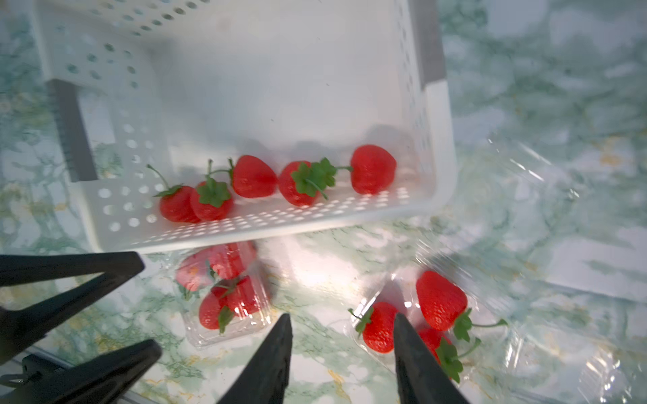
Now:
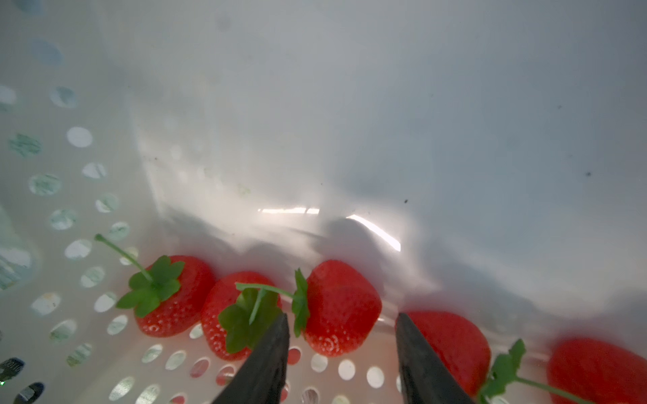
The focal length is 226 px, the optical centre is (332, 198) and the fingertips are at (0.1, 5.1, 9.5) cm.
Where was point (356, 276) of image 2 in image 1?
[257, 160]
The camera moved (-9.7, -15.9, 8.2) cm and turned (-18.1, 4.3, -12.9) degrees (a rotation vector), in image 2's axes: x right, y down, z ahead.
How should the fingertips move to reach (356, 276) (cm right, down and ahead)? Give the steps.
Match in image 1: (257, 160)
Lens distortion: small
Corrected for the turn = (257, 160) rotated by (18.1, -4.3, 12.9) degrees = (248, 56)
Disparity in y = 56 − 276 = -220 px
Pixels from centre = 56 − 198 = -142 px
Depth = (focal length × move down − pixels from centre × move ahead) / disparity = (226 × (-15.9) − (-142) × 8.2) / (-220) = (-3593.4 − (-1164.4)) / (-220) = -2429 / (-220) = 11.0 cm
Right of the camera ≈ 1.1 cm
Down from the camera ≈ 3.6 cm
Offset = (right, down, depth) − fingertips = (1.1, 3.6, 11.0) − (0.1, 5.1, 9.5) = (1.0, -1.5, 1.5) cm
Would the fingertips close on that exact spot? no
